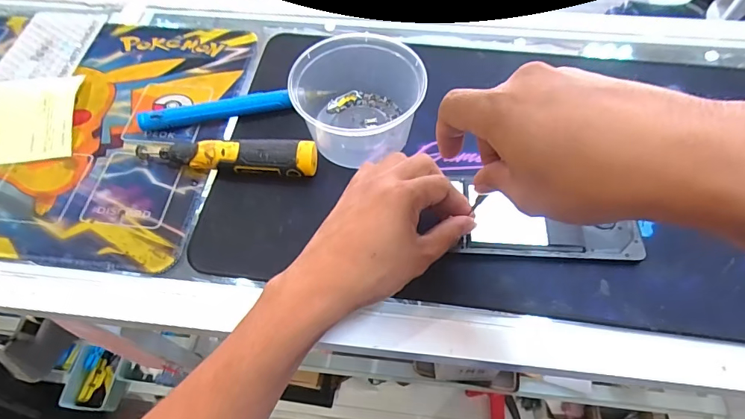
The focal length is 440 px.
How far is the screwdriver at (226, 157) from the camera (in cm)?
39.5
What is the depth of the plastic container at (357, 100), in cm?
40.7
